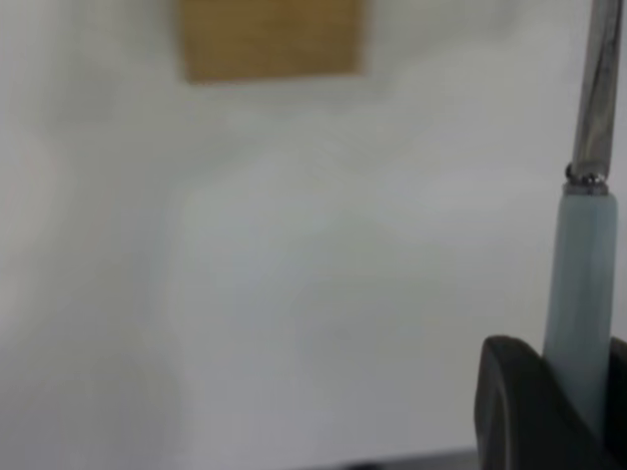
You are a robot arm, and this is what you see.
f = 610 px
Seen from the camera, the point at [86, 425] lies at a depth of 34.6 cm.
Measured from the camera, the point at [466, 177] is 28.6 cm away.
Measured from the camera, the point at [221, 461] is 37.8 cm away.
As far as I can tell, the point at [9, 245] is 27.8 cm from the camera.
Of the two, the point at [96, 34] and the point at [577, 97], the farther is the point at [577, 97].
